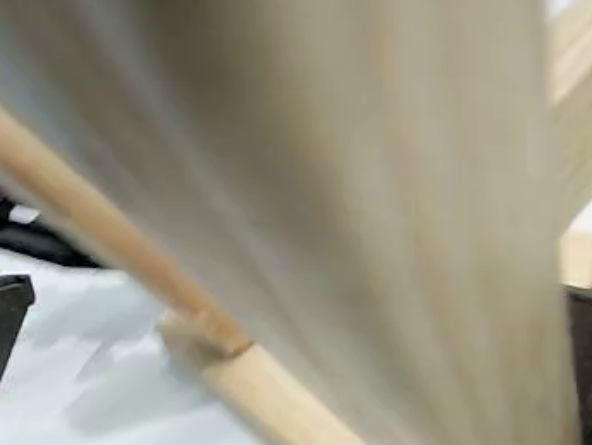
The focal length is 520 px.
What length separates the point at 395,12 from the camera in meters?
0.040

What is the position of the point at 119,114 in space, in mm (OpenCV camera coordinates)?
(-17, -10, 51)

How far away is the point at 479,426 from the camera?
7.1cm

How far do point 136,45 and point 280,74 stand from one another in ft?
0.039

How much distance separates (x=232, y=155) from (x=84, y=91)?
0.054 ft

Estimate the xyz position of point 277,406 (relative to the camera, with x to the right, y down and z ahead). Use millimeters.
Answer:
(-7, 72, 200)

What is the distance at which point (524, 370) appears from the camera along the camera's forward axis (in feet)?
0.225

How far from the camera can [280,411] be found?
7.73 inches

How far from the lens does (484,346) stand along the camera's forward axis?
63 mm

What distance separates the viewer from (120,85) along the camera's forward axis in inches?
1.86

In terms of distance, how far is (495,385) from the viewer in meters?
0.068

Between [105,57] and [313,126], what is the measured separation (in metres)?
0.019

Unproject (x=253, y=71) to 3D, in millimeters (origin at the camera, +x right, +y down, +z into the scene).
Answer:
(-4, -13, 45)

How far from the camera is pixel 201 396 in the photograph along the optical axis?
23.5 centimetres

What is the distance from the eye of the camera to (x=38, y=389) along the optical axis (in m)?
0.288

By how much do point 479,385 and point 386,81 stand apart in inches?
1.71

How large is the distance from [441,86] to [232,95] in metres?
0.018
